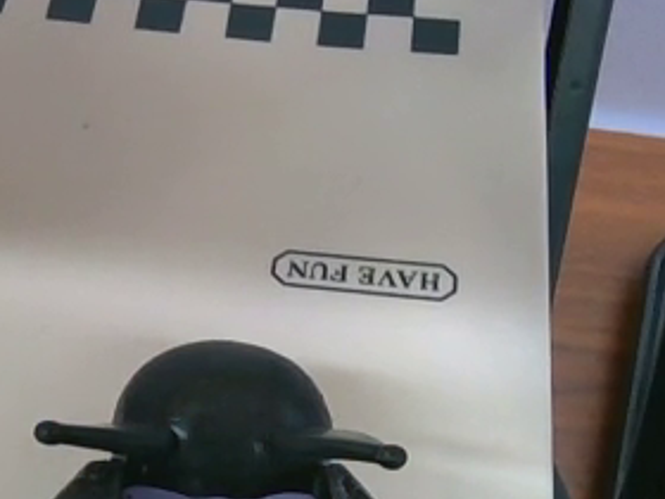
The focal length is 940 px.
Query: What is the distance between the camera and the surface at x=359, y=67? Measure in meters. A rough figure will do.
Result: 0.25 m.
Query: Which is at a greater distance from the camera, the small dark figurine at pixel x=212, y=424 or the surface at x=473, y=476?
Result: The surface at x=473, y=476.
Query: Work out how far the surface at x=233, y=424 is from the camera's viewpoint. Measure in meters. A rough figure will do.
Result: 0.14 m.
Query: Less than 0.095 m from the camera: is that where the surface at x=473, y=243 is? (Y/N)
Result: N.
Query: quick q: the surface at x=162, y=39 under 0.5 m from the cam? (Y/N)
Result: Y.
